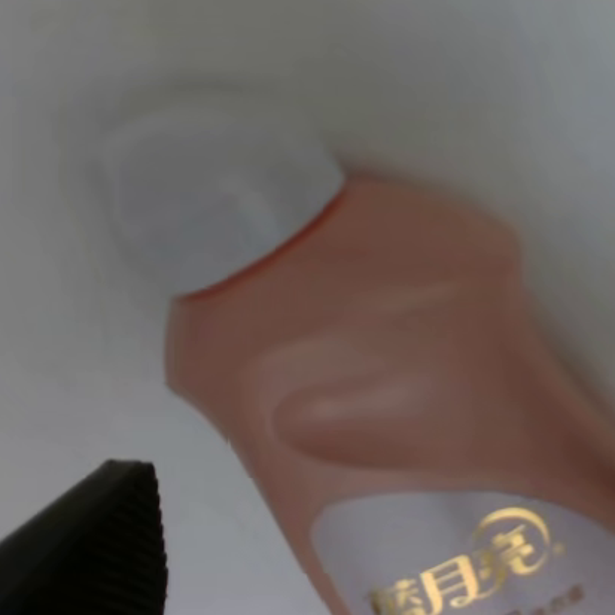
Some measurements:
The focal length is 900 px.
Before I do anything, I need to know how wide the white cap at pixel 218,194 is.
2.4 cm
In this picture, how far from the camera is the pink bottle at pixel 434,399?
12.2 cm
